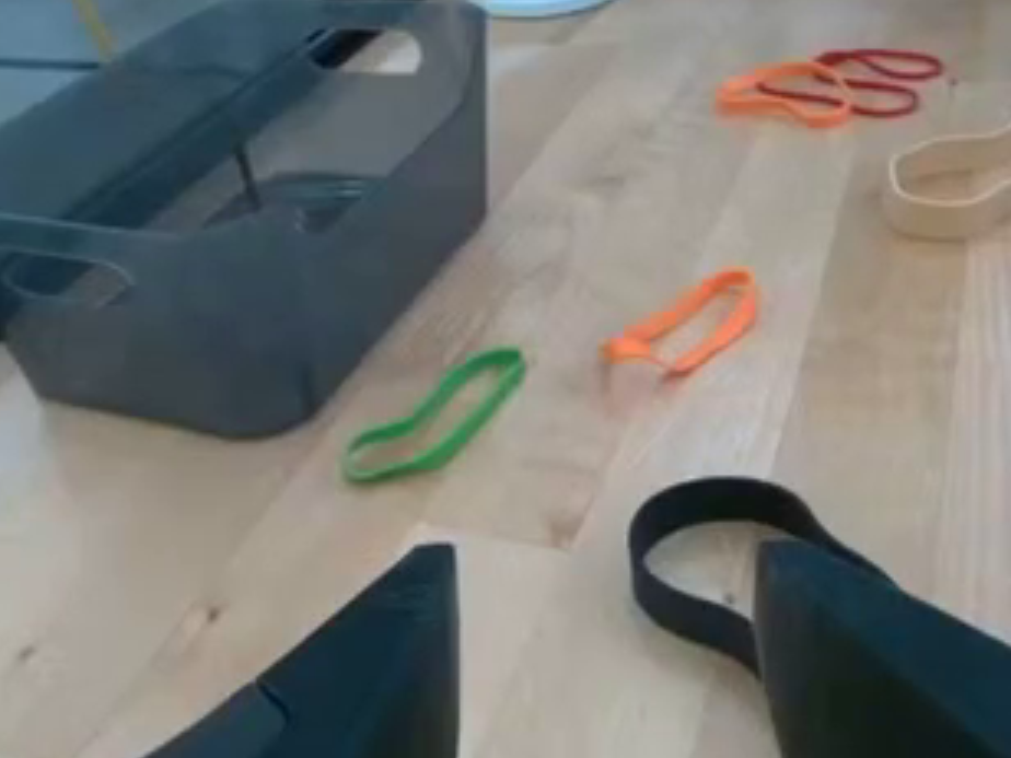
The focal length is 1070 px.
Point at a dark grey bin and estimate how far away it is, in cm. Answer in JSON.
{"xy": [188, 310], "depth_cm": 31.7}
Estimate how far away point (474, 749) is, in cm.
24.7
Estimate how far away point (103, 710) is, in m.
0.267
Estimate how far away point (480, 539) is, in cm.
30.1
